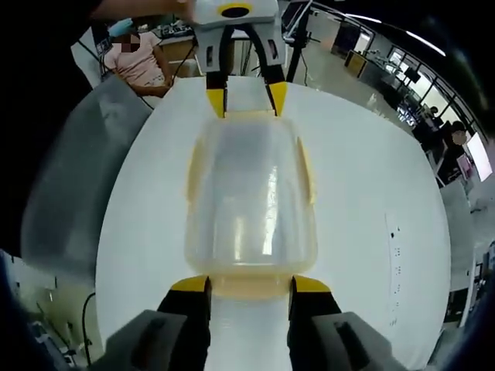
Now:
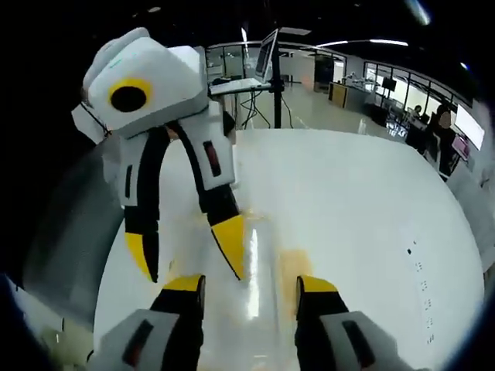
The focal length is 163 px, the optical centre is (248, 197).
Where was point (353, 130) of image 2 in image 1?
[363, 102]
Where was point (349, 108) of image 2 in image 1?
[363, 80]
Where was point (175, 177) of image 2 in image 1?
[182, 117]
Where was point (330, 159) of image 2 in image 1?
[339, 127]
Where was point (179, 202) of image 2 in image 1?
[187, 143]
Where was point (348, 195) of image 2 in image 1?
[350, 166]
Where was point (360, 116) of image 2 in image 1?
[373, 90]
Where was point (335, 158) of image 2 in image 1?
[344, 128]
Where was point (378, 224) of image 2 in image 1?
[370, 202]
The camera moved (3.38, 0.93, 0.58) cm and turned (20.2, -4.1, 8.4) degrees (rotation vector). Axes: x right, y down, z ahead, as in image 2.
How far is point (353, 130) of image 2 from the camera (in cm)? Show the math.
Same point in image 1: (363, 102)
Lens distortion: too large to triangulate
Estimated depth ≈ 248.7 cm
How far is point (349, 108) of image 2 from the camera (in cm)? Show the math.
Same point in image 1: (363, 80)
Lens distortion: too large to triangulate
Estimated depth ≈ 342.0 cm
